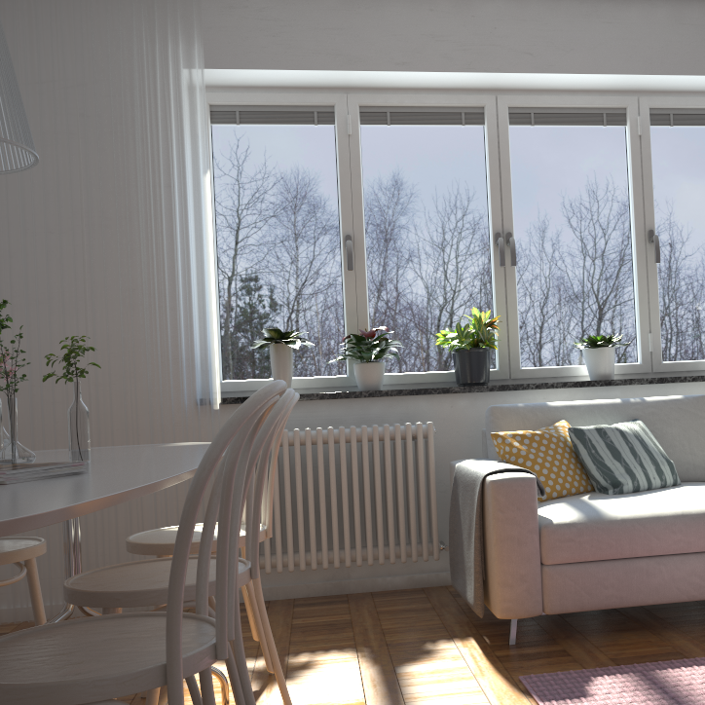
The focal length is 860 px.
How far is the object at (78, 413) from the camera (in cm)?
200.6
